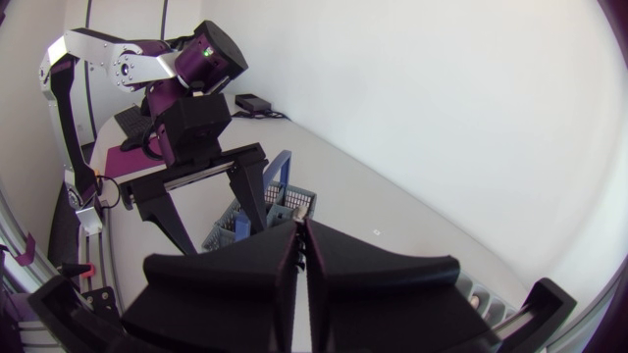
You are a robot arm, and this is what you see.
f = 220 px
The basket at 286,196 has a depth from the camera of 49.1cm.
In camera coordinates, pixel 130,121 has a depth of 87.0cm.
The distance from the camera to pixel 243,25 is 133.6cm.
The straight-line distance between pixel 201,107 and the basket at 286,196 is 35.5cm.
